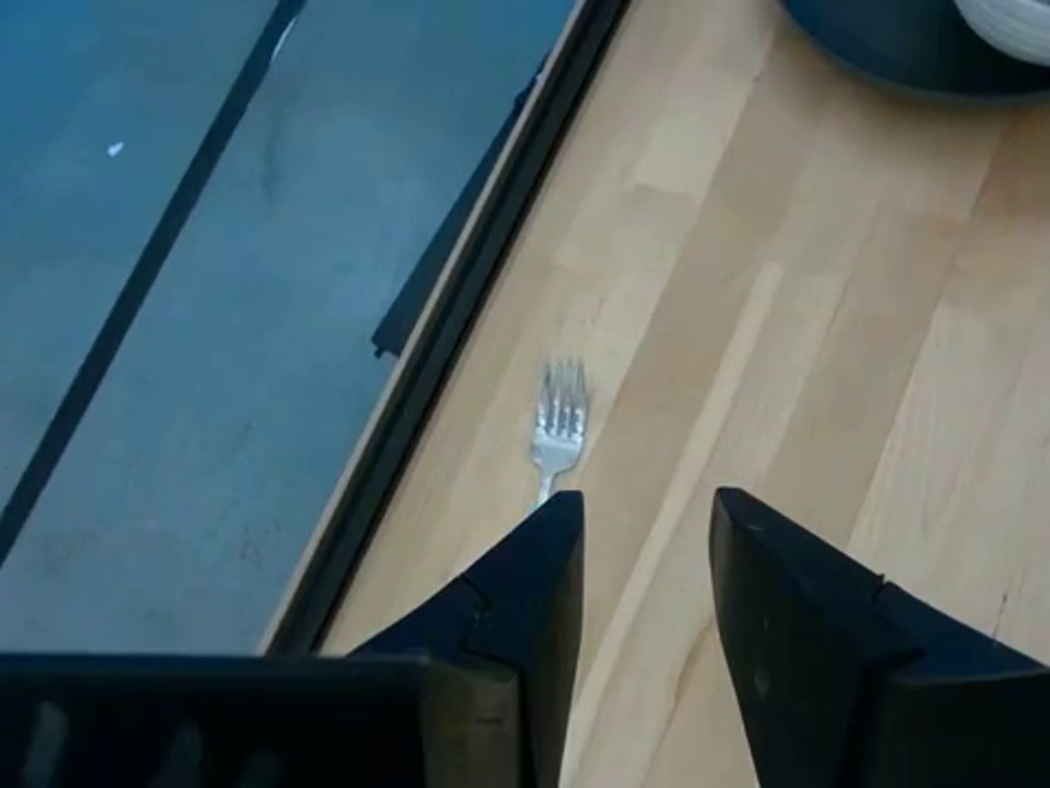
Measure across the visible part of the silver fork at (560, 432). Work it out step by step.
True size ≈ 6.7 cm
Opposite edges: (560, 360), (560, 476)
Size in the image = 476 - 360 = 116 px
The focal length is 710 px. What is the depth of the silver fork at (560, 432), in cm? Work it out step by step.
Distance from the camera = focal length * true size / size in the image = 710 * 6.7 / 116 = 41.0 cm
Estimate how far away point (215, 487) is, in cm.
137.0
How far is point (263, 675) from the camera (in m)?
0.036
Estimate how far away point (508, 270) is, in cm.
43.3
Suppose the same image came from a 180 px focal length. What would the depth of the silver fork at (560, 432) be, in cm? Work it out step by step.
Distance from the camera = focal length * true size / size in the image = 180 * 6.7 / 116 = 10.4 cm
